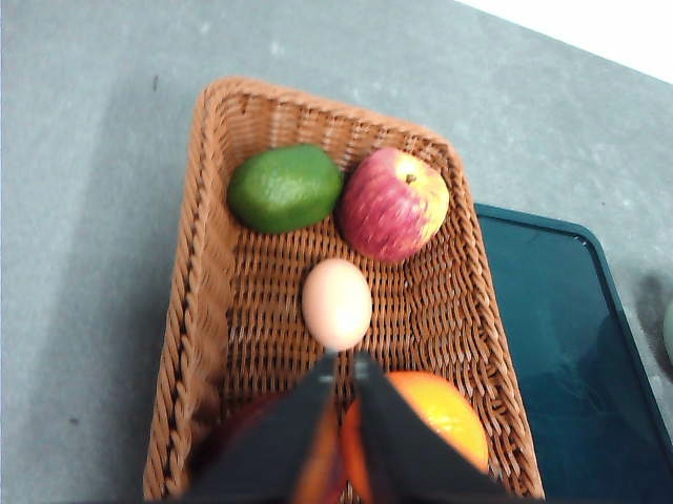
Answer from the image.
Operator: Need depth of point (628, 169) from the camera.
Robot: 58.1 cm
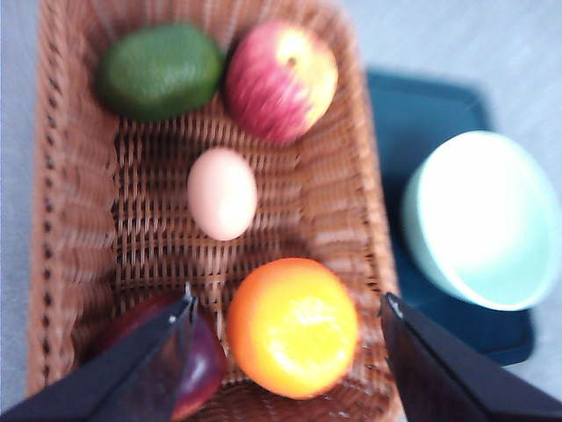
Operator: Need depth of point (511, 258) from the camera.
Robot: 34.3 cm
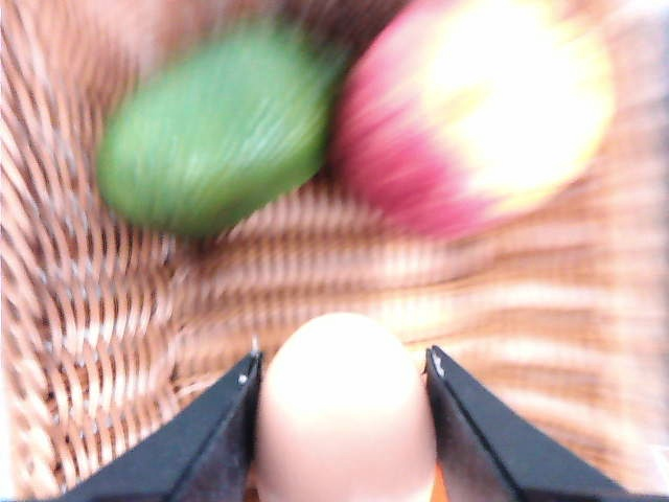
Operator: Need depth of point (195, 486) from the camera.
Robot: 8.2 cm
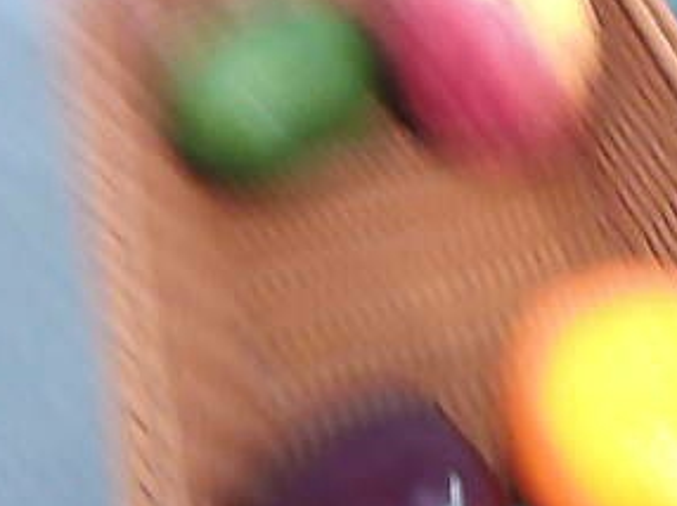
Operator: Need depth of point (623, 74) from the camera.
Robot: 37.6 cm
